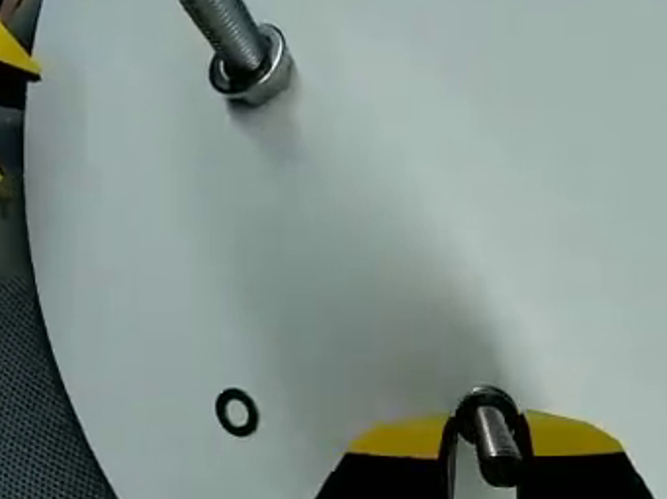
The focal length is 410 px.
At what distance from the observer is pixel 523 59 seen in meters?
0.149

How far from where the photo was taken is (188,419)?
0.528 feet

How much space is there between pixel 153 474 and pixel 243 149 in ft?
0.508

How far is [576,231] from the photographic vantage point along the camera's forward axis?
131 millimetres

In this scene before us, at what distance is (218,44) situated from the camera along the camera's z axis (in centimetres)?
14.5

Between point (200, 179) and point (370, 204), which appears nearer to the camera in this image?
point (370, 204)

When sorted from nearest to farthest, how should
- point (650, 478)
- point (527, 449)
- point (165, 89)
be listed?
1. point (527, 449)
2. point (650, 478)
3. point (165, 89)

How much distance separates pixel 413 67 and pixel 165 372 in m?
0.169

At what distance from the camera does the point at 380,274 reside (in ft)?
0.486

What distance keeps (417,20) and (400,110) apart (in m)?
0.050

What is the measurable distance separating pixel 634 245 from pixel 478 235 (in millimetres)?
61

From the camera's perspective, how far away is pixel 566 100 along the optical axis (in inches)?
5.52

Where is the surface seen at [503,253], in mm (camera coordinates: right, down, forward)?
(60, 2, 137)

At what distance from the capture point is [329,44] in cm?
17.5

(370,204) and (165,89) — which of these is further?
(165,89)

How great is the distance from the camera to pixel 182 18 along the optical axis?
0.210m

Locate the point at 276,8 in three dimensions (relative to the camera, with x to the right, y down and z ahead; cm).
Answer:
(-3.8, -12.2, 19.0)

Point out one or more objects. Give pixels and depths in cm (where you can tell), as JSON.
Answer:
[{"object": "dark washer", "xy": [235, 411], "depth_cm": 15.5}, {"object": "white table", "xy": [597, 102], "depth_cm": 13.6}, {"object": "small threaded stud", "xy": [491, 427]}, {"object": "large bolt", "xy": [227, 24], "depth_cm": 13.5}]
